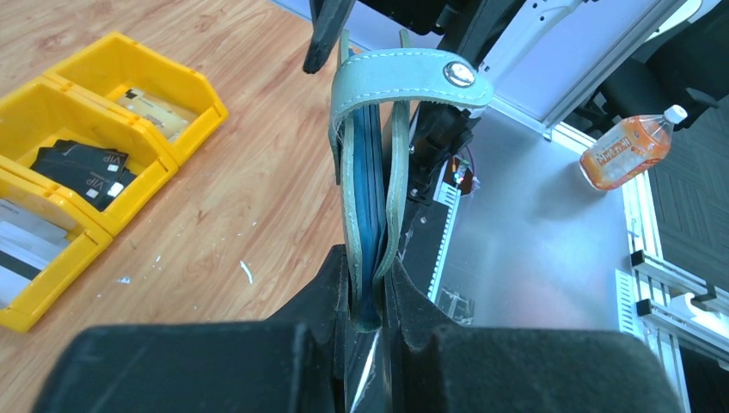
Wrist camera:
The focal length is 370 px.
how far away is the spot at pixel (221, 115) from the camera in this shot It's 55.0 centimetres away.
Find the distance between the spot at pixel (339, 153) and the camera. I'd say 11.4 centimetres.
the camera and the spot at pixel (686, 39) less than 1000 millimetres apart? No.
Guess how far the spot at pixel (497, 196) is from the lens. Its depth is about 70.2 centimetres.
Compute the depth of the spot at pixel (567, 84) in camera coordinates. Roughly 79.4 centimetres.
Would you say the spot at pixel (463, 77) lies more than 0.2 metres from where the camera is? No.
